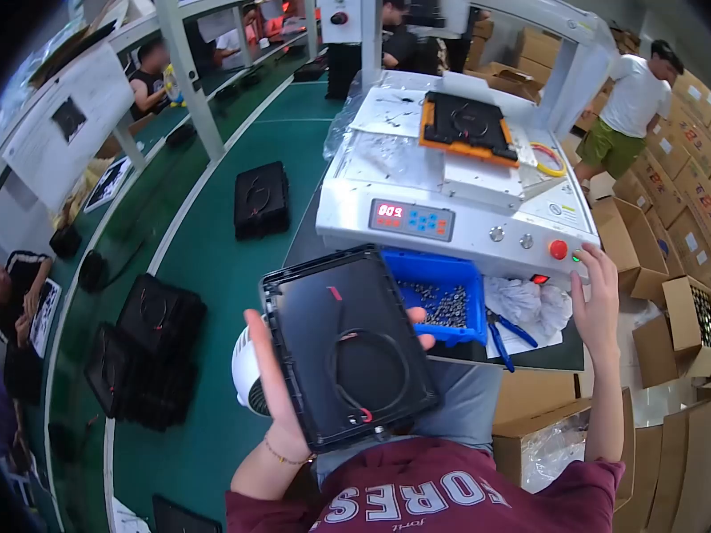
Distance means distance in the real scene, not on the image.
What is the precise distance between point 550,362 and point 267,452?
1.572ft

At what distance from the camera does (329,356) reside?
21.0cm

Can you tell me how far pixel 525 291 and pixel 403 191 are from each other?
0.251 m

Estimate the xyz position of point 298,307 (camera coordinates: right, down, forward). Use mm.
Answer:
(-48, 34, 228)

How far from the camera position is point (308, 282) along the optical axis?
0.240 m

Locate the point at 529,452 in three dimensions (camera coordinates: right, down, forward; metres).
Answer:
(0.473, 0.511, 0.505)

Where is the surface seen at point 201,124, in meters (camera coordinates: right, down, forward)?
(-0.447, -0.411, 0.612)

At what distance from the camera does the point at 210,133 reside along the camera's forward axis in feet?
2.147

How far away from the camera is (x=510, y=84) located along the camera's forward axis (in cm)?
169.5

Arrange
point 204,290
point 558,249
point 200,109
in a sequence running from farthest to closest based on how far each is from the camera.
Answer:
point 200,109 > point 204,290 > point 558,249

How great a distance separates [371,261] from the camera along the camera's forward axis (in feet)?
0.825

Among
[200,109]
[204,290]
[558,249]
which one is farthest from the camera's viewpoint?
[200,109]

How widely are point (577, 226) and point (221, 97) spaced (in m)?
1.543

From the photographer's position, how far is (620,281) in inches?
42.14

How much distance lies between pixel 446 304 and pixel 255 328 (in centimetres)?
32.3

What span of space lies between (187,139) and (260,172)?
0.596 metres

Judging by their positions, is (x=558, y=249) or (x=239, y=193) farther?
(x=239, y=193)

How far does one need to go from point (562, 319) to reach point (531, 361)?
0.096 m

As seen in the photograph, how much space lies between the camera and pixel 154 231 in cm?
61.3

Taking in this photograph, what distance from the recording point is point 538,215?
0.341 meters

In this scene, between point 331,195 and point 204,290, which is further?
point 204,290

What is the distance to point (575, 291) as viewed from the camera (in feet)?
0.920
